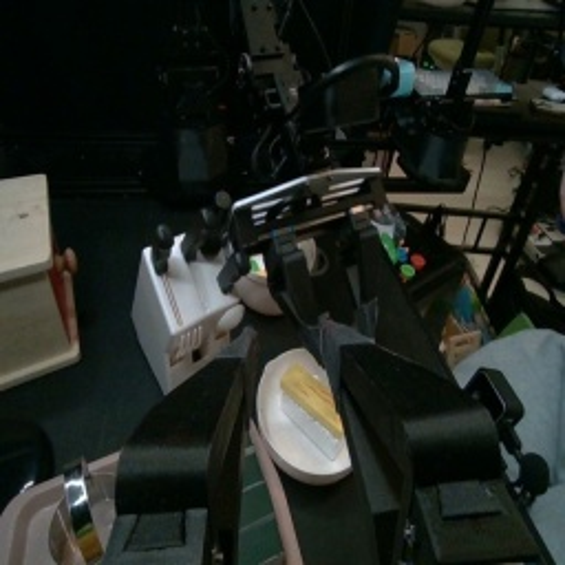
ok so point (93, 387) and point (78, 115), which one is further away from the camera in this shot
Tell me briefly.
Comparing how far point (93, 387) and point (78, 115) are from the camera, the farther is point (78, 115).
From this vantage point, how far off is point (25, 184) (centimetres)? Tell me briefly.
Along the camera's viewing axis, point (25, 184) is 38.0 centimetres out.
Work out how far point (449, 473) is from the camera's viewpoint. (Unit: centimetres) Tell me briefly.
The distance between the lens and point (449, 473) is 7.2 centimetres.
